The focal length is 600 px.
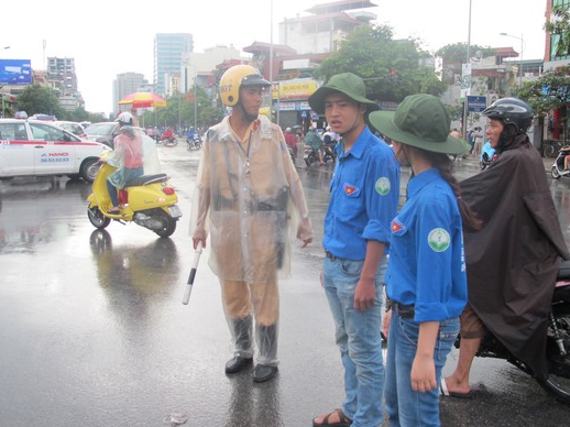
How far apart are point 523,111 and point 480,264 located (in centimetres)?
95

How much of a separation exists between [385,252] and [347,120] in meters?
0.68

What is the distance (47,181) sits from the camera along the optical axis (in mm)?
16900

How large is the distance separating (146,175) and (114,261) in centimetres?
190

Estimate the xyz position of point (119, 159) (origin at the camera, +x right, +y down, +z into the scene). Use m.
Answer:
(-2.37, -0.78, 8.56)

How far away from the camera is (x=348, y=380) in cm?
318

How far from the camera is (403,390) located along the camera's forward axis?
2355 millimetres

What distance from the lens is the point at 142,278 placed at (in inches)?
251

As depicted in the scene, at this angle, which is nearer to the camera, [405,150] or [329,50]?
[405,150]

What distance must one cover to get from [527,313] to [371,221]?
1.22 metres

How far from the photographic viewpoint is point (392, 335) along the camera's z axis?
248cm

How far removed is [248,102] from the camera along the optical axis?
12.3ft

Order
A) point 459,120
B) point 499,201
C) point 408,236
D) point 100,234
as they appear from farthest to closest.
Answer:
1. point 459,120
2. point 100,234
3. point 499,201
4. point 408,236

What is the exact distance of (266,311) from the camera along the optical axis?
388 cm

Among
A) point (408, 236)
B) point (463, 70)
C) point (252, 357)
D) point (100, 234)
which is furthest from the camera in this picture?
point (463, 70)

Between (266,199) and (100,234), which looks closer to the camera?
(266,199)

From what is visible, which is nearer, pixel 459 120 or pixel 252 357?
pixel 252 357

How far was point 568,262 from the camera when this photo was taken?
3.56 m

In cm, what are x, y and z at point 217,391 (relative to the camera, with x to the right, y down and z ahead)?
(-42, 110, 370)

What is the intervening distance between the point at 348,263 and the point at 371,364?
1.68ft

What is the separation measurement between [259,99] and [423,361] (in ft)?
7.09

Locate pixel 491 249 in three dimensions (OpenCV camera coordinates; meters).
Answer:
(1.18, 0.20, 3.42)

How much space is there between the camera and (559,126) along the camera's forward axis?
1362 inches
